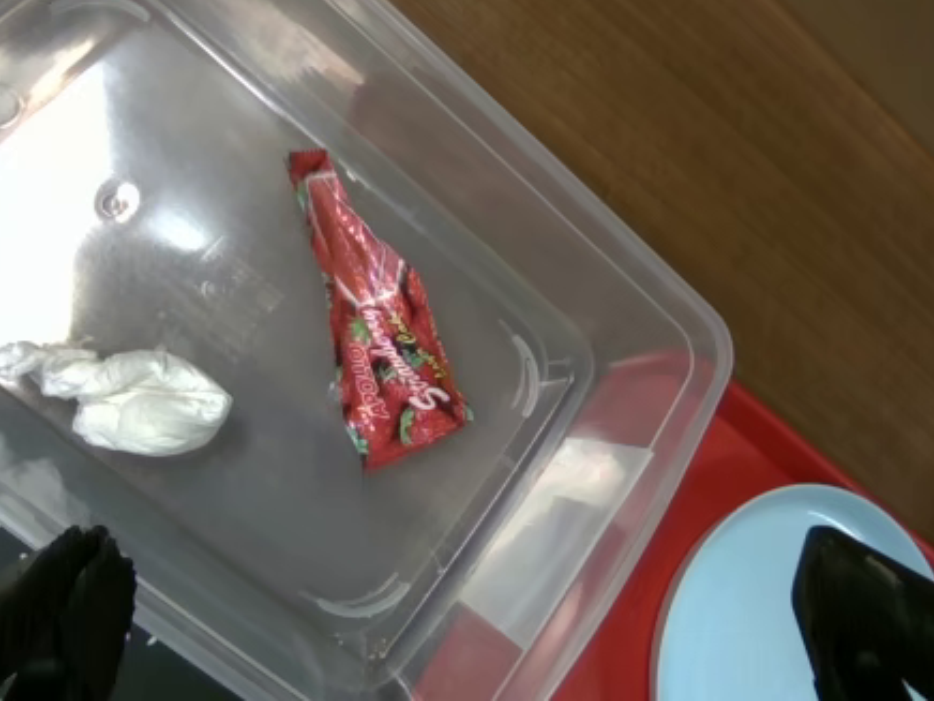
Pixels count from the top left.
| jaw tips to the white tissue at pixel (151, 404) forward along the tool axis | 5 inches |
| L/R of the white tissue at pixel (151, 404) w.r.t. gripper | Left |
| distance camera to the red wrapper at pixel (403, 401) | 12 inches |
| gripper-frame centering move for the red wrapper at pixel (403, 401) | Left by 1 inch, down by 4 inches |
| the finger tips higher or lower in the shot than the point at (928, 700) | Higher |
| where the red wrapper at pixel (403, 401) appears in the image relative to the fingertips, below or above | Above |
